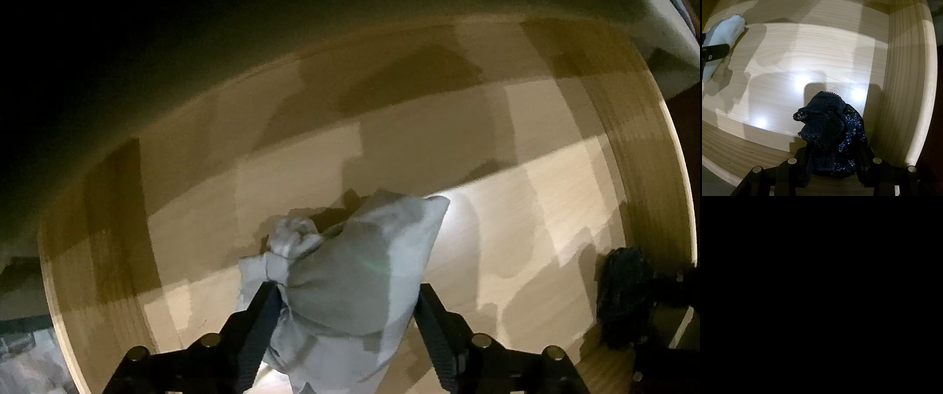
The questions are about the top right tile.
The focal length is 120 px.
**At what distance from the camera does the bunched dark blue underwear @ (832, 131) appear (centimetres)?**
~8.9 centimetres

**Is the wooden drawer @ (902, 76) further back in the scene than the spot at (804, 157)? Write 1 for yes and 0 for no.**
1

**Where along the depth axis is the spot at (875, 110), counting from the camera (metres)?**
~0.137 metres

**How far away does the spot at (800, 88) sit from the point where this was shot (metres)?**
~0.133 metres

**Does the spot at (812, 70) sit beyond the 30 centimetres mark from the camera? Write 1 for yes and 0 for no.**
0

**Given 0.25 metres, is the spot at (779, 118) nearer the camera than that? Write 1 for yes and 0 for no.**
1

